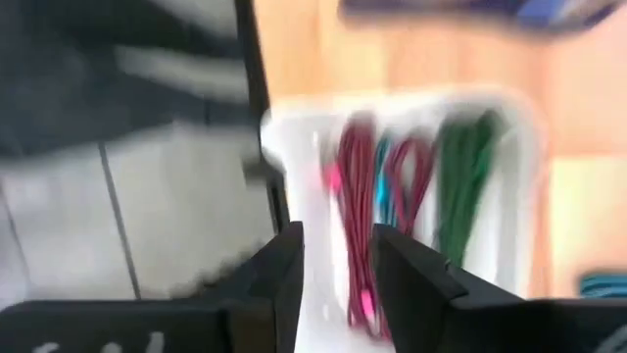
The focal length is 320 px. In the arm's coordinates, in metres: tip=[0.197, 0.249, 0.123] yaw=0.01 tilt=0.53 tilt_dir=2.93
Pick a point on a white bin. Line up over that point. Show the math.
White bin: at (304, 124)
Spot straight below the gripper: (421, 164)
Offset right in the image: about -0.094 m
Offset up in the image: about 0.025 m
Image right, in the arm's axes = (cos(yaw), sin(yaw)) = (cos(0.01), sin(0.01)) = (1.000, 0.010)
Image up, in the arm's axes = (-sin(yaw), cos(yaw)) = (-0.010, 1.000)
Move = offset right * image right + offset up * image up = -0.094 * (1.000, 0.010) + 0.025 * (-0.010, 1.000) = (-0.094, 0.024) m
Target = tip + move = (0.197, 0.249) + (-0.094, 0.024) = (0.103, 0.273) m
Length of the move = sqrt((-0.094)^2 + 0.024^2) = 0.097 m
Already lined up (within 0.02 m)? 0.097 >= 0.02, so no
